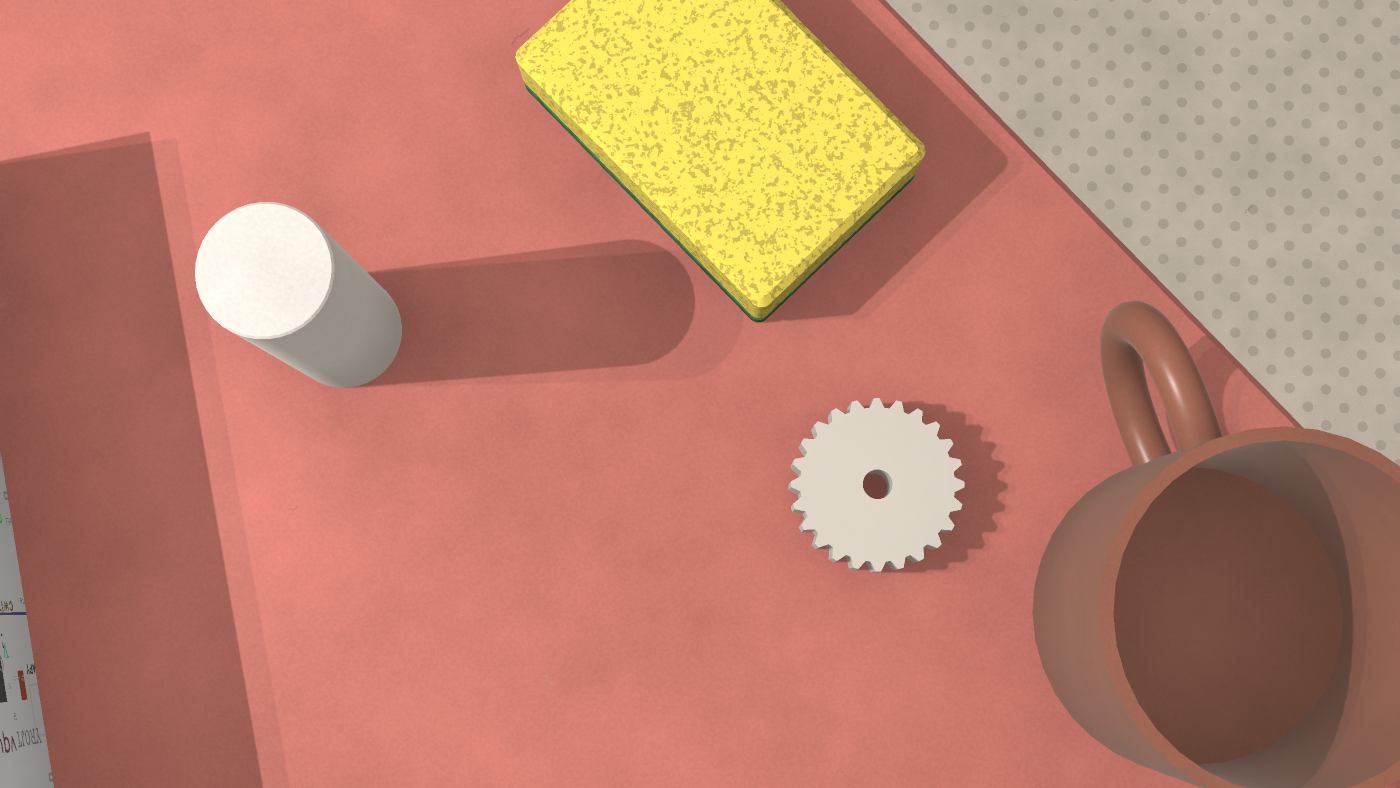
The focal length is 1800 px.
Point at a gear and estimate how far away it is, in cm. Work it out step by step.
Pixel: (903, 471)
Edge pixels: (797, 494), (953, 475)
Size in the image = √((953 - 797)² + (494 - 475)²) = 157 px
Actual size ≈ 3.9 cm
Depth = focal length · actual size / size in the image = 1800 · 3.9 / 157 = 44.7 cm
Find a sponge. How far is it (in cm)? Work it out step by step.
Pixel: (725, 132)
Edge pixels: (631, 196), (805, 26)
Size in the image = √((805 - 631)² + (196 - 26)²) = 243 px
Actual size ≈ 6.0 cm
Depth = focal length · actual size / size in the image = 1800 · 6.0 / 243 = 44.4 cm
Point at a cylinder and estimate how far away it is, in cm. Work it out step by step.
Pixel: (297, 295)
Edge pixels: (267, 351), (333, 240)
Size in the image = √((333 - 267)² + (351 - 240)²) = 129 px
Actual size ≈ 2.8 cm
Depth = focal length · actual size / size in the image = 1800 · 2.8 / 129 = 39.1 cm
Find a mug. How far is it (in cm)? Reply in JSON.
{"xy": [1226, 589], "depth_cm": 45.2}
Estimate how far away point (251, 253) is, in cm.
38.0
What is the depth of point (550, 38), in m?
0.446
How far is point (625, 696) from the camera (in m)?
0.454
